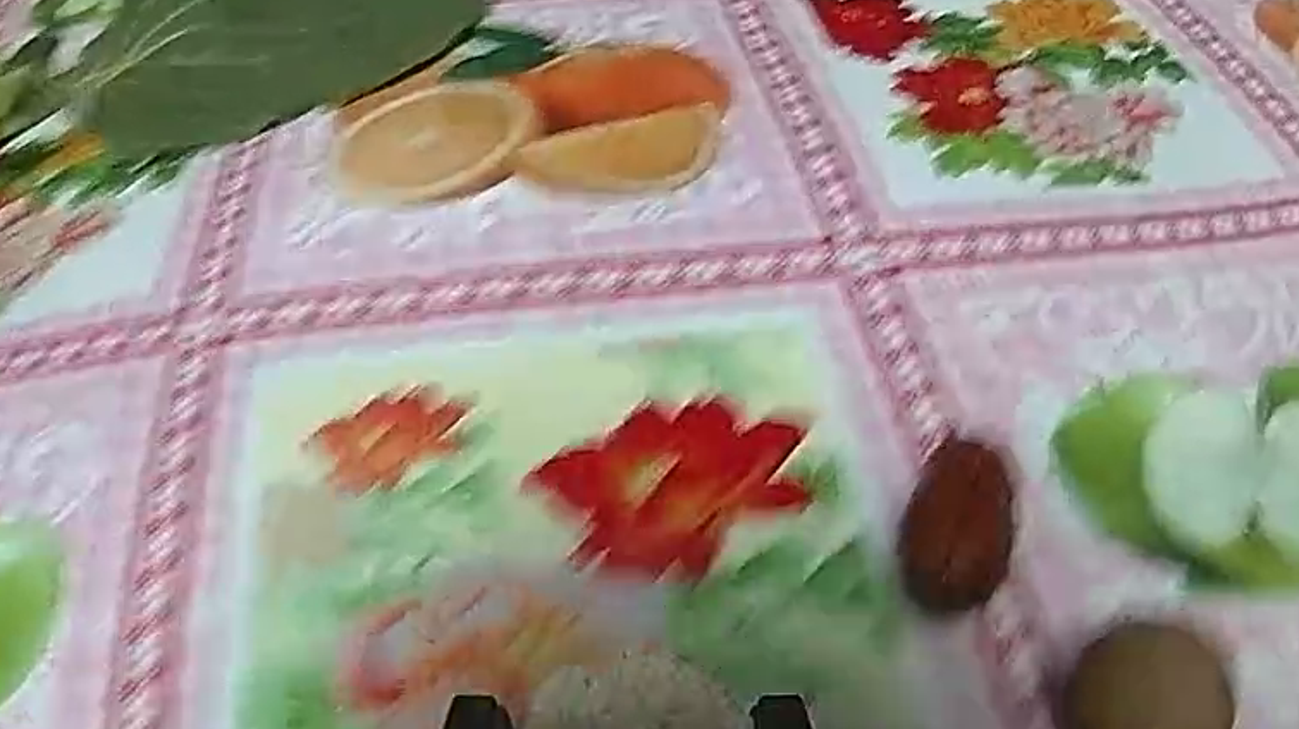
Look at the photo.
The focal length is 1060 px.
> If a curtain were drawn across the photo starting from the right edge, would the dark red date be hidden before the centre is?
yes
> If you stood in front of the camera looking at it, would the dark red date be on your right?
no
